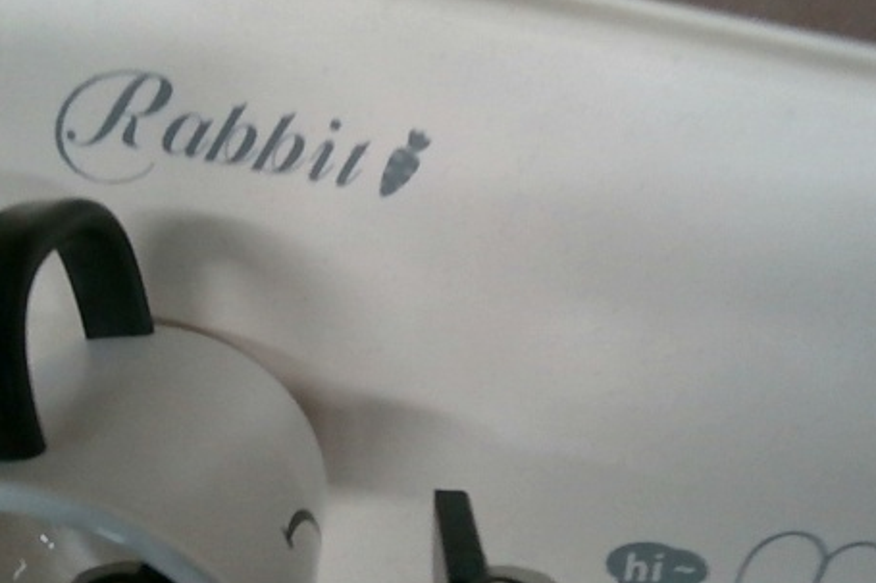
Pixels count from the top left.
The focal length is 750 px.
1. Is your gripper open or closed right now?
I can't tell, because my gripper can't be clearly made out in this view.
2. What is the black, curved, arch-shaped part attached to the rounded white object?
It looks like a handle.
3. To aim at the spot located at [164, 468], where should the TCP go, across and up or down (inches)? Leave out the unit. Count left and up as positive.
(+0.9, +1.3)
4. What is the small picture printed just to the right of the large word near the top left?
It is a small grey carrot.
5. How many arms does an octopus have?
Eight arms
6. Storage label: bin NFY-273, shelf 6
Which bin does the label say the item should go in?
Bin NFY-273
